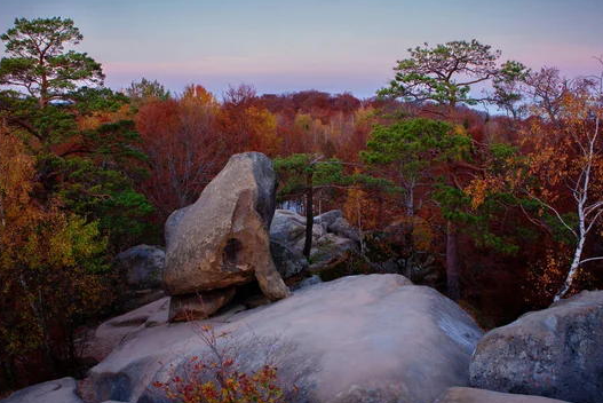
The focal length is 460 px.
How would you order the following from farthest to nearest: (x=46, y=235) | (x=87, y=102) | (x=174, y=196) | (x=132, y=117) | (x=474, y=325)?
(x=132, y=117)
(x=174, y=196)
(x=87, y=102)
(x=46, y=235)
(x=474, y=325)

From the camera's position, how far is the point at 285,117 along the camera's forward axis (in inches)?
2834

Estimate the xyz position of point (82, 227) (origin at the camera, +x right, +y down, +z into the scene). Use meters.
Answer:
(-8.47, 0.99, 17.67)

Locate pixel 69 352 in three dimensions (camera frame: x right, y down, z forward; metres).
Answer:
(-8.65, 5.60, 16.99)

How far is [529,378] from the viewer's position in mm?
7078

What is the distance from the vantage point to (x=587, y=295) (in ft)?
28.5

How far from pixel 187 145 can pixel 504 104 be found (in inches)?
764

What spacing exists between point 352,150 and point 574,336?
3321cm

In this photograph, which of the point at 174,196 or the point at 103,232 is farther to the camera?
the point at 174,196

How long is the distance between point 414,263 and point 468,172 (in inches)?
352

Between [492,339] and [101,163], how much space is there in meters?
19.2

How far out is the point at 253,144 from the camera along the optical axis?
3563cm

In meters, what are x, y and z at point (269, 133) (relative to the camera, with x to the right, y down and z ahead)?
(-2.76, -5.84, 39.46)

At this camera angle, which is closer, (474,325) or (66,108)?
(474,325)

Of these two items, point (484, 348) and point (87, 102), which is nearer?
point (484, 348)

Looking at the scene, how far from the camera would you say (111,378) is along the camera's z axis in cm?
1281

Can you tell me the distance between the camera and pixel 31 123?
19151 millimetres

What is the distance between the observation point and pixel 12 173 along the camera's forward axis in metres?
15.2

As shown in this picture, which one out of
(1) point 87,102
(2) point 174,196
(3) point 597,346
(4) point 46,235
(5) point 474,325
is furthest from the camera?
(2) point 174,196

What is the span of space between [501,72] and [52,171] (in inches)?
725

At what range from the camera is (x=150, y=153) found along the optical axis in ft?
99.2

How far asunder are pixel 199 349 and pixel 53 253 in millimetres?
6557

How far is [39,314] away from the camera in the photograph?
1491 centimetres
